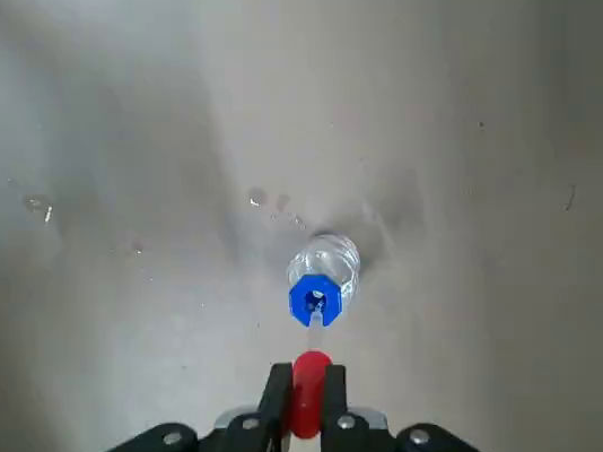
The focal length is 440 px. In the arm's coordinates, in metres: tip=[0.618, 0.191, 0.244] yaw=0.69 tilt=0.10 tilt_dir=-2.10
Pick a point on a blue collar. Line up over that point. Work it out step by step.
Blue collar: pixel (316, 295)
Going straight down, the gripper lands at: (344, 274)
Offset right in the picture ≈ -0.017 m
Offset up in the picture ≈ -0.009 m
Picture right, in the arm's axes = (cos(yaw), sin(yaw)) = (cos(0.69), sin(0.69)) = (0.771, 0.637)
Picture up, in the arm's axes = (-sin(yaw), cos(yaw)) = (-0.637, 0.771)
Move = offset right · picture right + offset up · picture up = -0.017 · (0.771, 0.637) + (-0.009) · (-0.637, 0.771) = (-0.007, -0.018) m
New position = tip + move = (0.618, 0.191) + (-0.007, -0.018) = (0.611, 0.173) m
Distance to move = √((-0.007)² + (-0.018)²) = 0.019 m
Already lined up (within 0.02 m)? 0.019 < 0.02, so yes
